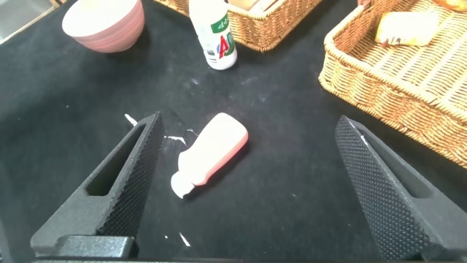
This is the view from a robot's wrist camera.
Q1. Could you tell me the width of the tube at (211,154)?
A1. 4.5 cm.

Q2. Tell me the actual length of the tube at (211,154).
A2. 11.6 cm.

Q3. i need the depth for the tube at (211,154)
A3. 29.2 cm.

